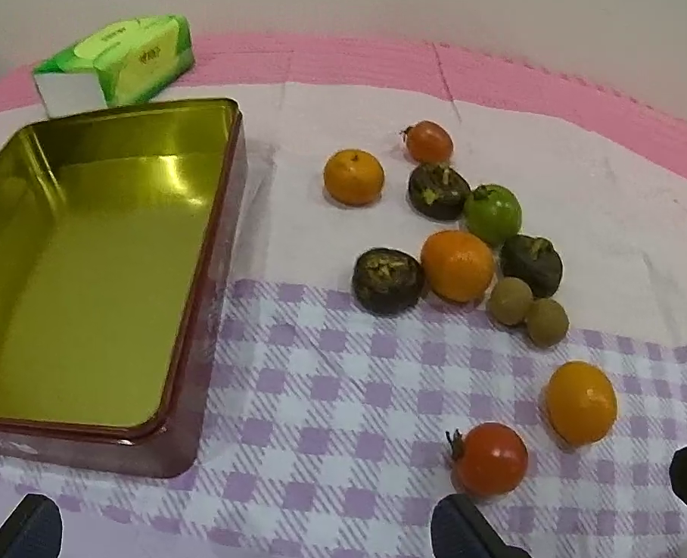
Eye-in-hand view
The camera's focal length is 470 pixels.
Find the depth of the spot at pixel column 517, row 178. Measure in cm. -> approximately 34.0 cm
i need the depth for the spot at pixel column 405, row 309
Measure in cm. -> approximately 24.5 cm
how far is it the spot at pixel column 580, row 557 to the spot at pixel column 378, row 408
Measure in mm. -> approximately 123 mm
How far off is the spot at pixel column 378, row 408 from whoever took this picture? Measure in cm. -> approximately 20.9 cm
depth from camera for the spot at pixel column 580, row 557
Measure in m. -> approximately 0.167 m
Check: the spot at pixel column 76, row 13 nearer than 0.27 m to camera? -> nope
